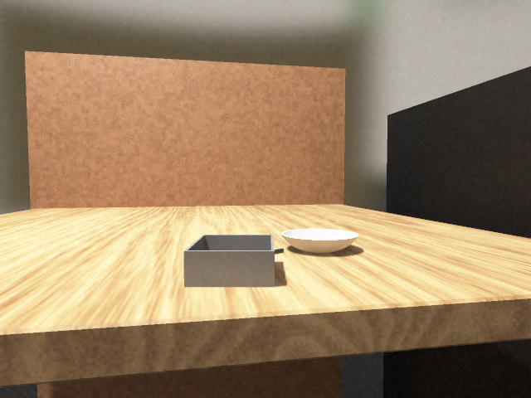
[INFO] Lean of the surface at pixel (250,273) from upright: 0°
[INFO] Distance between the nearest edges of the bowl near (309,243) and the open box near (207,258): 0.038 metres
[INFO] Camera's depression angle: 3°
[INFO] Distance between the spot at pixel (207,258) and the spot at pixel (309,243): 0.129 metres
